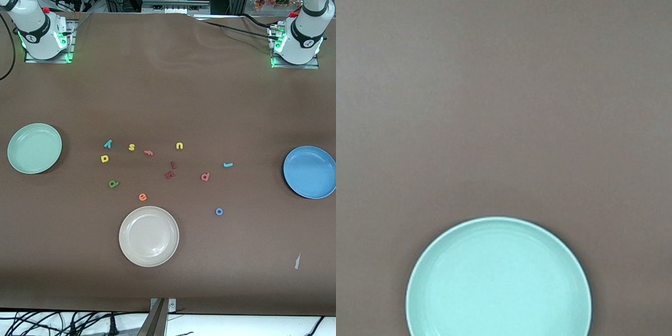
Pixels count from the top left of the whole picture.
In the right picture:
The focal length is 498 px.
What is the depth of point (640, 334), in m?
0.546
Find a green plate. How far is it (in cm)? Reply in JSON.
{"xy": [498, 304], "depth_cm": 55.0}
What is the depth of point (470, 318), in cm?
55.3
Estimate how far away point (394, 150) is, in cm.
54.1
